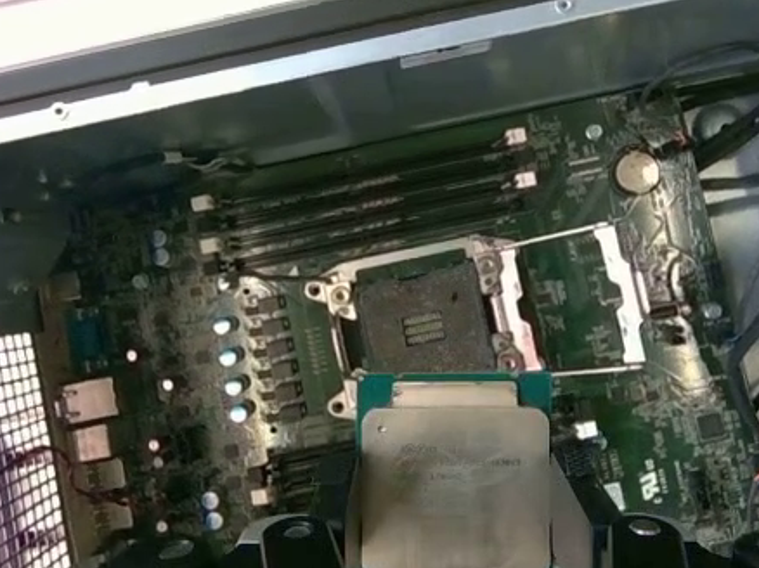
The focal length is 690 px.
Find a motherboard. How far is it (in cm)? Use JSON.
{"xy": [531, 241], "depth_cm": 32.5}
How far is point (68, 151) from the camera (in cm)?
25.1
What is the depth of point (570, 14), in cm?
18.3
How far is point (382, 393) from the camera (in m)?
0.158
